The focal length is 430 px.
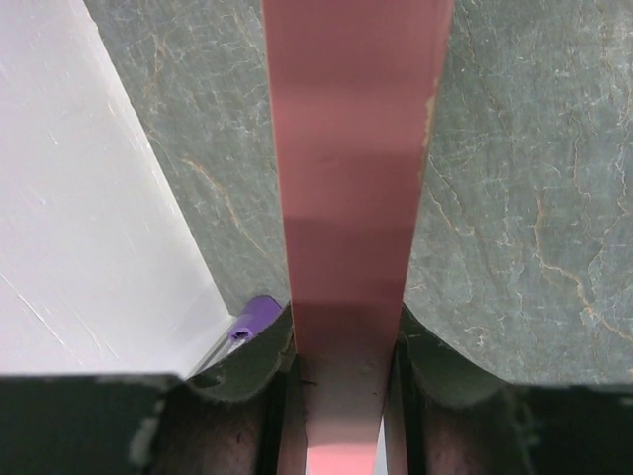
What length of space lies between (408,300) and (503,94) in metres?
0.292

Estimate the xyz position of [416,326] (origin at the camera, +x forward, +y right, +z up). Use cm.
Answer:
(10.0, 2.4, -2.1)

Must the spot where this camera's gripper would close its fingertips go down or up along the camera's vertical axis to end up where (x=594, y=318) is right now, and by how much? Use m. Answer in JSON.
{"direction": "down", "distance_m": 0.064}

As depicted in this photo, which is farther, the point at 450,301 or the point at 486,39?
the point at 450,301

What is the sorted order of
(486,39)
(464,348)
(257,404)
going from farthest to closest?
1. (464,348)
2. (486,39)
3. (257,404)

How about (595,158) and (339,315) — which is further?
(595,158)

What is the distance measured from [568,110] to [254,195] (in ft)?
1.260

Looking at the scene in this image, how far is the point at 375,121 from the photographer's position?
6.2cm

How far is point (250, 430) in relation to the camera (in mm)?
56

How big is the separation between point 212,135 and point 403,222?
51.2cm

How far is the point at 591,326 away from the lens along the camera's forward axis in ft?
1.380

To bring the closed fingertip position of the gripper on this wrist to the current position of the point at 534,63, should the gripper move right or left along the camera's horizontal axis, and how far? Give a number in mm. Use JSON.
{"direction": "right", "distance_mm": 152}

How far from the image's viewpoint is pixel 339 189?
0.227 ft

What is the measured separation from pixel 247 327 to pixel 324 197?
0.649m

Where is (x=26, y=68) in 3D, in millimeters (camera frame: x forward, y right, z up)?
(513, -327, 191)

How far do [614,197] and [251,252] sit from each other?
1.588ft

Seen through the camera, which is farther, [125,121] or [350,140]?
[125,121]

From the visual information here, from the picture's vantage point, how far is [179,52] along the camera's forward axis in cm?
49.2

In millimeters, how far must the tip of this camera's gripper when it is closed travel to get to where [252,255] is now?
535

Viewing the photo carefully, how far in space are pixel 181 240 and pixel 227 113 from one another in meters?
0.296

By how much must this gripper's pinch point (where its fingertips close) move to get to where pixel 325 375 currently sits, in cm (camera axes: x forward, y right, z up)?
(-5.0, -0.9, -1.3)

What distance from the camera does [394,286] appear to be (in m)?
0.081

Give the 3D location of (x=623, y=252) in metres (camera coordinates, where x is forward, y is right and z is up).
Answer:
(0.356, 0.273, -0.014)

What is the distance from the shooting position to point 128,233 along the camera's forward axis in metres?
0.654

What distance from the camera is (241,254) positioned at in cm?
68.6

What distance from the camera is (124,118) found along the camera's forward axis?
611 millimetres

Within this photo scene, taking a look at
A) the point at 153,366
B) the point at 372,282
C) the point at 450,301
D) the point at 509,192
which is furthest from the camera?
the point at 153,366
